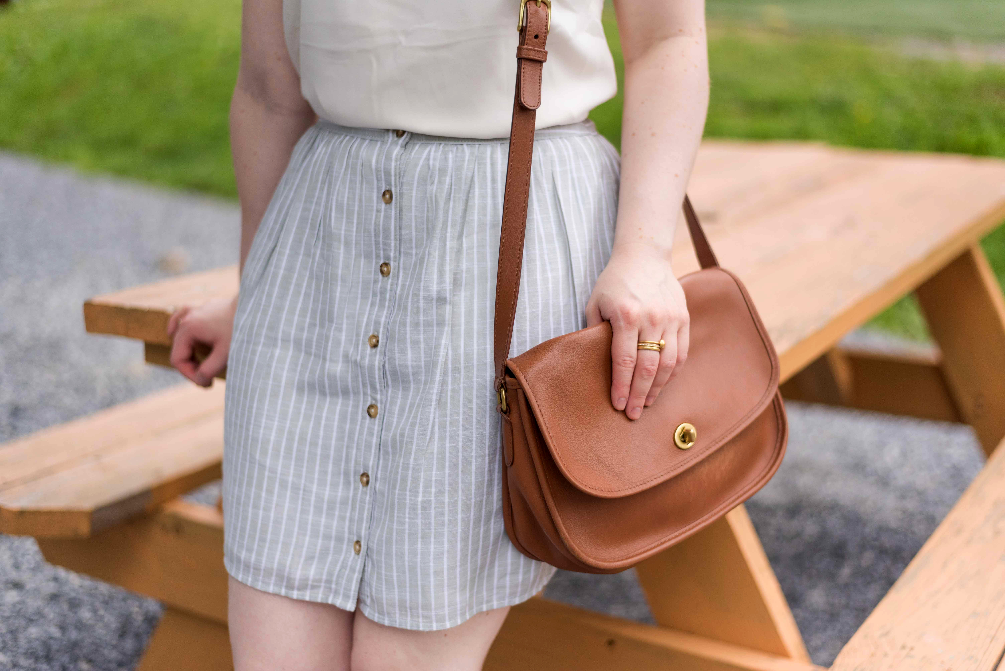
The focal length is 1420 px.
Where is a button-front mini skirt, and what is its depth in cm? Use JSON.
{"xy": [396, 366], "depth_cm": 126.4}
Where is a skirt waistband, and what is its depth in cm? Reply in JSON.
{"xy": [420, 137], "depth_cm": 129.3}
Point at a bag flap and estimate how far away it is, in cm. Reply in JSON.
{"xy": [687, 398], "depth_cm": 129.4}
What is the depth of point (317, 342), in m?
1.309
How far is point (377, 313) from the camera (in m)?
1.280
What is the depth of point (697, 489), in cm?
130.1
